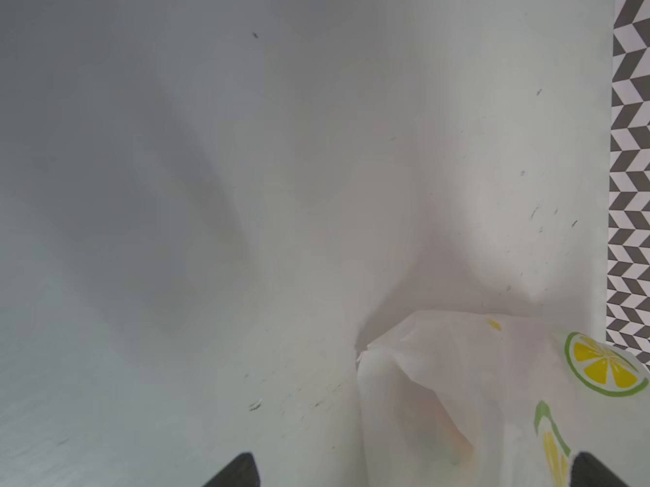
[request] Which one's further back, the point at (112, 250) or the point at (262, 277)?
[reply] the point at (262, 277)
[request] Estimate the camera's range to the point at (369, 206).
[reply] 7.5 in
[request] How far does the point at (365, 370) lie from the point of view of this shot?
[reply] 7.8 in
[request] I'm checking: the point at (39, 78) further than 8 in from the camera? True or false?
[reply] false
